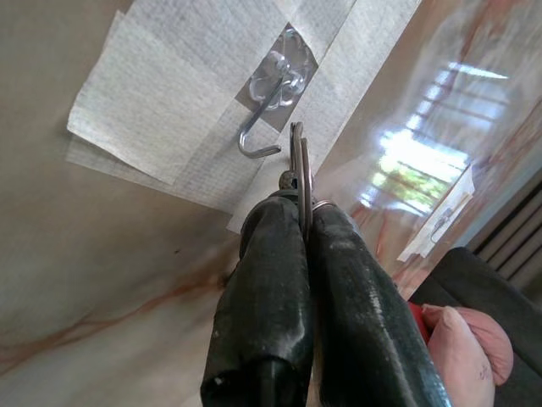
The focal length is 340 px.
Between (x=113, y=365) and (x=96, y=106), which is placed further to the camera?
(x=113, y=365)

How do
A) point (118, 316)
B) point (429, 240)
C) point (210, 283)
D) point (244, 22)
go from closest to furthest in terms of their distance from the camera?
point (244, 22) < point (118, 316) < point (210, 283) < point (429, 240)

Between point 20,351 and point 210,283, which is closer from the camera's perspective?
point 20,351

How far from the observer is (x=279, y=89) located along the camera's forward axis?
0.10m

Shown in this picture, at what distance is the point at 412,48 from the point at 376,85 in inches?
0.83

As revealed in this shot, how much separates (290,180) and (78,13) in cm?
7.6

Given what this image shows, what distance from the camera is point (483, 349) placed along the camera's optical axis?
1.00 m

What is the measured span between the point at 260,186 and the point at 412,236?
9.44 inches

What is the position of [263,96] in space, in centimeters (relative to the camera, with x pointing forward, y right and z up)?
(9.6, -0.1, 3.0)

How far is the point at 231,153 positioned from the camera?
9.9 cm

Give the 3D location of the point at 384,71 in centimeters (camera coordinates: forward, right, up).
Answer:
(12.5, 4.3, 4.8)

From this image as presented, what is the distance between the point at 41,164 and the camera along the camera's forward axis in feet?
0.22

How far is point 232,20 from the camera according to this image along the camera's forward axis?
7.6cm

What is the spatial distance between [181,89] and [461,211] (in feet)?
1.30

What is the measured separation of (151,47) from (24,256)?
53 mm

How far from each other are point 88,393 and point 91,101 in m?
0.11

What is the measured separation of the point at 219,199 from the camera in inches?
4.21

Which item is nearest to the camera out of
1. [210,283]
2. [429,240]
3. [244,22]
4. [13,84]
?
[13,84]

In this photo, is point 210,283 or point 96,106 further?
point 210,283

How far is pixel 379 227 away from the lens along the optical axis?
24.4cm

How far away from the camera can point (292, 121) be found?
10.9cm

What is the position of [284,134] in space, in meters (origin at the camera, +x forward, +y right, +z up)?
(0.111, 0.005, 0.022)

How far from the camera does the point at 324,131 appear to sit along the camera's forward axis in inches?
4.82
